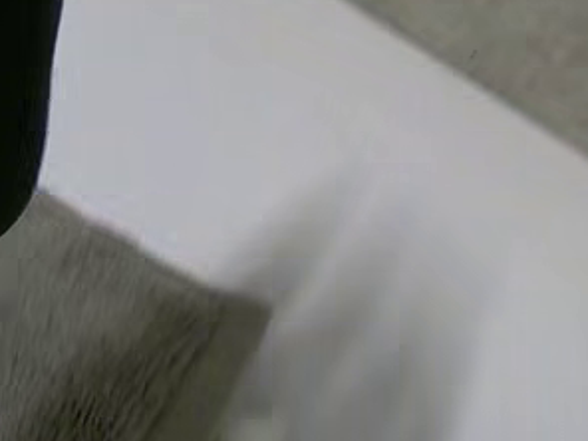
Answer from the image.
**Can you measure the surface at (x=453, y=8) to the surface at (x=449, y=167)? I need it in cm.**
14.7 cm

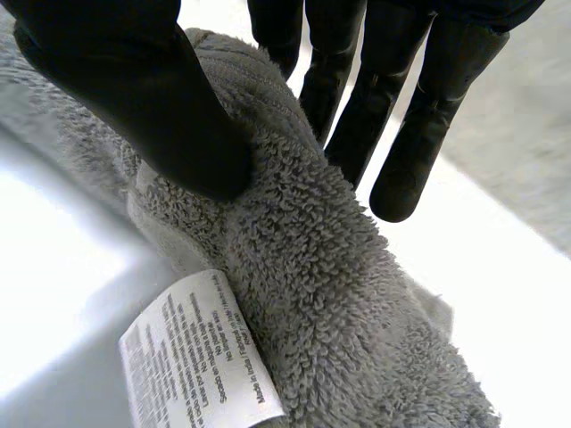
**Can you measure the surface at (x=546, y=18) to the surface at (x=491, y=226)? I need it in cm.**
31.2 cm

